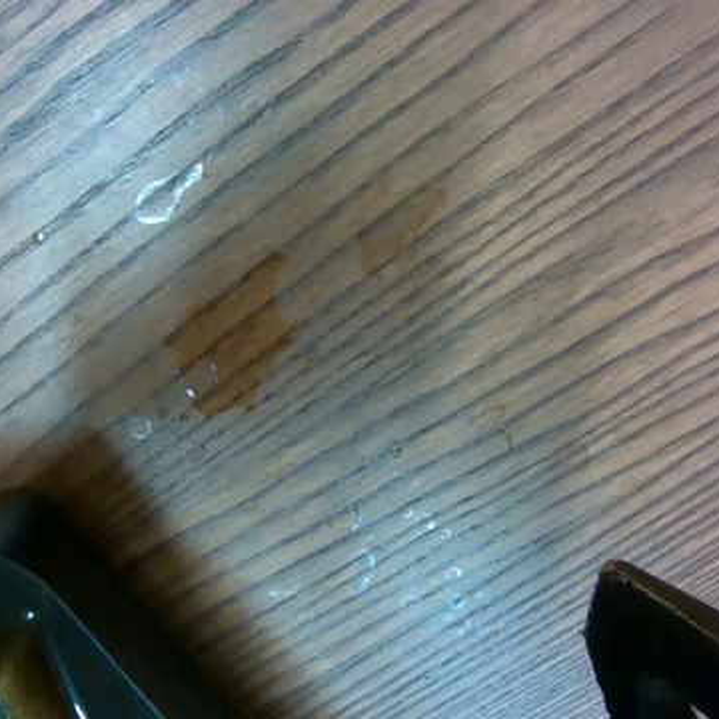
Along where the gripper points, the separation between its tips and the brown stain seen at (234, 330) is 8.9 centimetres.
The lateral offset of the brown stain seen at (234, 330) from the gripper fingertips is 1.1 centimetres to the left.
